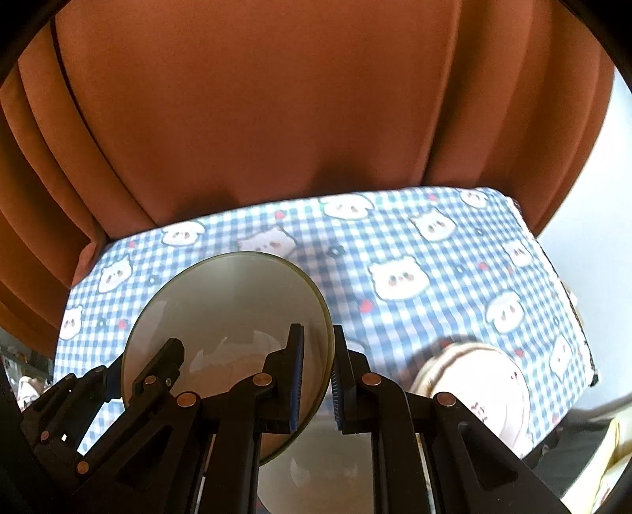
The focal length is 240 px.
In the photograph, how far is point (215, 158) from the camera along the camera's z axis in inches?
14.19

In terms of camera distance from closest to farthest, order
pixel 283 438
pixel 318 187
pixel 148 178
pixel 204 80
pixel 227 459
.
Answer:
pixel 227 459 → pixel 283 438 → pixel 204 80 → pixel 148 178 → pixel 318 187

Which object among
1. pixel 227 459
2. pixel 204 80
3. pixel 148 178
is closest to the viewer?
pixel 227 459

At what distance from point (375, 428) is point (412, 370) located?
0.881 ft

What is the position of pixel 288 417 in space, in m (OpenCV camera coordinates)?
(-0.008, 0.045, 0.065)

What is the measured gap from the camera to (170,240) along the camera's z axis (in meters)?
0.42

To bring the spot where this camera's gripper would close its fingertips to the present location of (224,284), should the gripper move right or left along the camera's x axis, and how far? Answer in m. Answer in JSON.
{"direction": "left", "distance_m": 0.059}

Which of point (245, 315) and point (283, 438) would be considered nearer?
point (283, 438)

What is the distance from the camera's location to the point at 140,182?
1.129 ft

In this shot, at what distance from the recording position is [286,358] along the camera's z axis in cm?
9.4

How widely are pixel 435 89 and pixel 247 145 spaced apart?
1.113ft

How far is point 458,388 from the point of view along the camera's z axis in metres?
0.25

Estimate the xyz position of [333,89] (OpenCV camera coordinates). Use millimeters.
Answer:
(29, -275, 292)

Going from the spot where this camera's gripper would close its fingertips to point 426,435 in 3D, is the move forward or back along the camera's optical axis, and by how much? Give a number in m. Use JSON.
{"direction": "back", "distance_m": 0.068}

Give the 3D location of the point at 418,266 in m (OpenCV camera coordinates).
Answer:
(0.179, -0.007, 0.390)

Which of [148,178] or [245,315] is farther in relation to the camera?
[148,178]

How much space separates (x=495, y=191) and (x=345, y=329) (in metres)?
0.56

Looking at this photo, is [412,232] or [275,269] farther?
[412,232]

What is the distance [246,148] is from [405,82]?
11.38 inches

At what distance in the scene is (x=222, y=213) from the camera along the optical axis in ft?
1.51

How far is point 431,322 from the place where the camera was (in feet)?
1.09

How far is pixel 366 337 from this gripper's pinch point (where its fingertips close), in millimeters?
212

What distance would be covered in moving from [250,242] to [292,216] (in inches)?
3.82

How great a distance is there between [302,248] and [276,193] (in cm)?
13.6

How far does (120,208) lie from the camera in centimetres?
36.0

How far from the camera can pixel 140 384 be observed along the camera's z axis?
0.299 feet

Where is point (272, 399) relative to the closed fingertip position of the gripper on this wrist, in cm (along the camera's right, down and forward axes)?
(-1.5, 0.6, -5.7)
